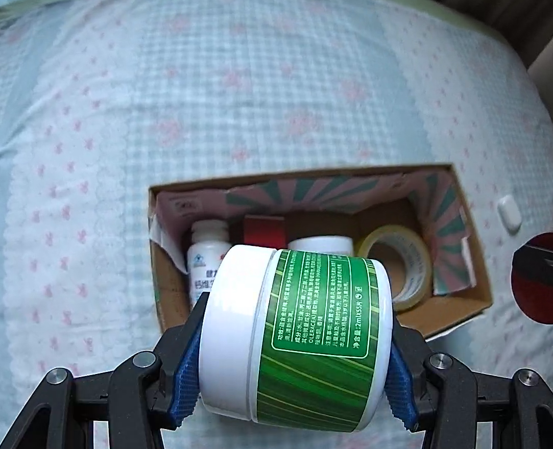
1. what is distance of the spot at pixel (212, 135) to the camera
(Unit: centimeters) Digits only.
36.4
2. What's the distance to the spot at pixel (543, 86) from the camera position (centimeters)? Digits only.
64.4
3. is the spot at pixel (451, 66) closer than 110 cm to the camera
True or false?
true
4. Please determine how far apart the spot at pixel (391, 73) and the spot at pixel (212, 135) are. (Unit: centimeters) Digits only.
30.7
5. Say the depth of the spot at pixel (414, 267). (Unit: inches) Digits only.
13.4
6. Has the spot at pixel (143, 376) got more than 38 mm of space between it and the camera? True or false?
true
